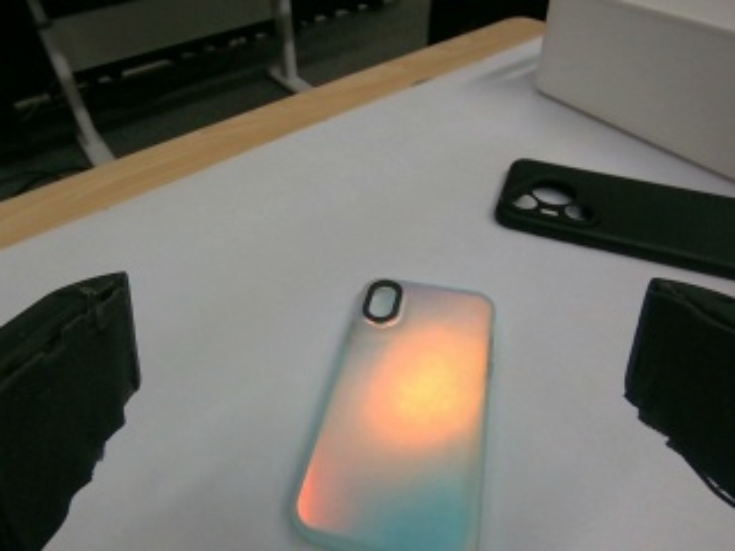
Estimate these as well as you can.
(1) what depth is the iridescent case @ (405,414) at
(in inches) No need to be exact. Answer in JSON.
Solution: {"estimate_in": 9}
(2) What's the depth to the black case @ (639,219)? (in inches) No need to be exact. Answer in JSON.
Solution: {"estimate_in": 13}
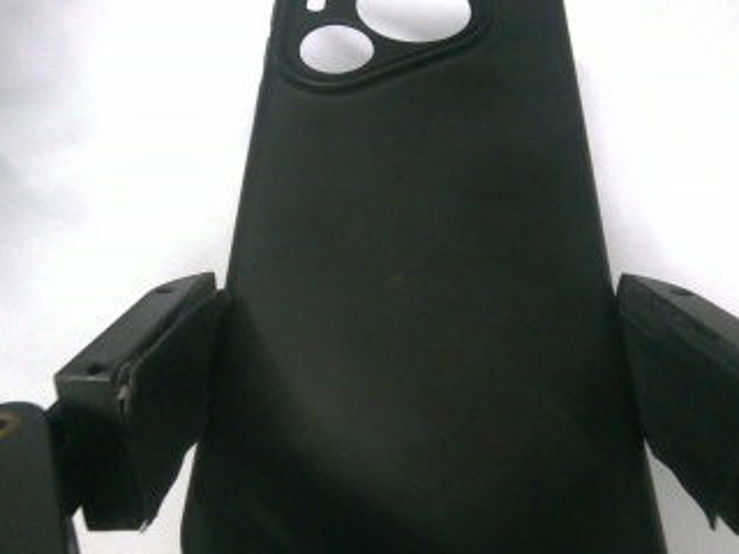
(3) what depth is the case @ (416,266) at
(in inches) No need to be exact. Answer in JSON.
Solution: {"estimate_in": 4}
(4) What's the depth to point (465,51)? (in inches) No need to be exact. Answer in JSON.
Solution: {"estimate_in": 5}
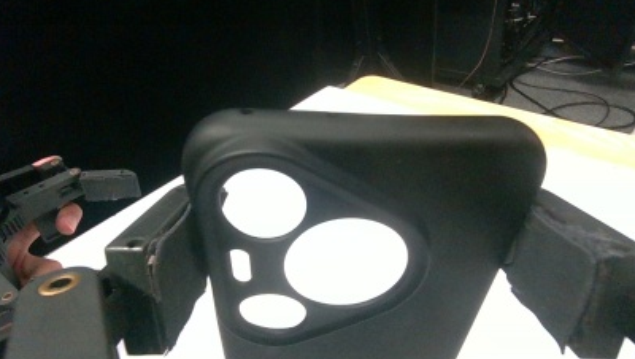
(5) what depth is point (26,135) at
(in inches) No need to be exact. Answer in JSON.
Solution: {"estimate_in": 30}
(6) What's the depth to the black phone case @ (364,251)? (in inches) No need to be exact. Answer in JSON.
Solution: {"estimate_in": 3}
